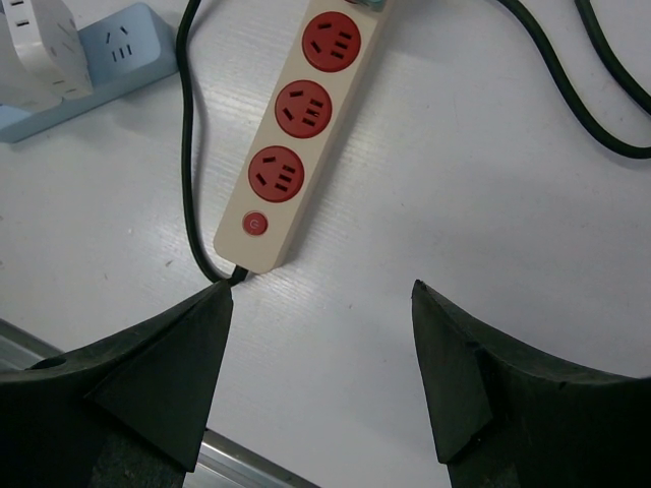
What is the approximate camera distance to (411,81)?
27.1 centimetres

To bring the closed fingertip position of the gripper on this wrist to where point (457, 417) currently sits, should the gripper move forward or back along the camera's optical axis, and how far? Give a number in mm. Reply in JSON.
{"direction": "back", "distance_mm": 58}

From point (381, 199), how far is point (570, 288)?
0.136 meters

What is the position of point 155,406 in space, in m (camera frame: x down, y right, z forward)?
(0.037, -0.040, 0.089)

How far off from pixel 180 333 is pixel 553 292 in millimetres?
243

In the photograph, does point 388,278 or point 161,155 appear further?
point 161,155

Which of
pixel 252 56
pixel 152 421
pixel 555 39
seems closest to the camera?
pixel 152 421

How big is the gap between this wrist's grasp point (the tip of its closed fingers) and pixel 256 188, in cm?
13.2

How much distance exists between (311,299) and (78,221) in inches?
8.06

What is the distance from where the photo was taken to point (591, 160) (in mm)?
253

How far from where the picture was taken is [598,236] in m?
0.254

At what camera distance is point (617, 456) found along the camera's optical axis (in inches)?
1.74

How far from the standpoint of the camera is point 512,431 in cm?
6.4

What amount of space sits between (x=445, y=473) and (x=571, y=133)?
23.5 centimetres

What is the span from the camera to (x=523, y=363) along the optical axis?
0.076 metres

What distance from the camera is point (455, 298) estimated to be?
27.3 centimetres

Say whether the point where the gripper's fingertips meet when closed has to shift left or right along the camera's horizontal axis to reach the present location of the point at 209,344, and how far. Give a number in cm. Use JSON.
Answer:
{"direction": "left", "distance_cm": 3.4}

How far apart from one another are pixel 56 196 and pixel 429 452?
355 mm

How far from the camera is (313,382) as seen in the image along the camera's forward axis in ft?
0.968

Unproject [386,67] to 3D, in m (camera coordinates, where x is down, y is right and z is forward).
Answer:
(-0.120, 0.036, 0.274)

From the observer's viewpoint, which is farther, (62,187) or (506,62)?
(62,187)

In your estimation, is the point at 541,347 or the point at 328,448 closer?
the point at 541,347

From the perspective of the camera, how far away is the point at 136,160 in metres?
0.312

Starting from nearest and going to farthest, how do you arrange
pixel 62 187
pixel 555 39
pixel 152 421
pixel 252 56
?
pixel 152 421 < pixel 555 39 < pixel 252 56 < pixel 62 187

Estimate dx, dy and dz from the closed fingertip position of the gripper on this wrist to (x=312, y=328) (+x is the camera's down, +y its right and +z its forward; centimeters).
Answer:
(4.5, -1.0, 14.4)

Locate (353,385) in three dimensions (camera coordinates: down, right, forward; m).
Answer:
(0.104, 0.014, 0.290)

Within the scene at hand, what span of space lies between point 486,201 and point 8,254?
39.1 centimetres
